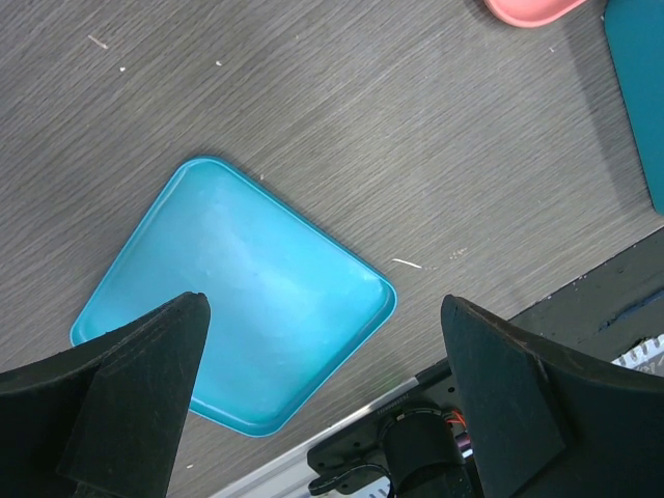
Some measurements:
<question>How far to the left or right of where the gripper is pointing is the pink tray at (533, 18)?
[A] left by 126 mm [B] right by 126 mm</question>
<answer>B</answer>
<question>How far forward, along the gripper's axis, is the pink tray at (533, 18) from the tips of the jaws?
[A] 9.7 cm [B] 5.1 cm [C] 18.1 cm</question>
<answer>C</answer>
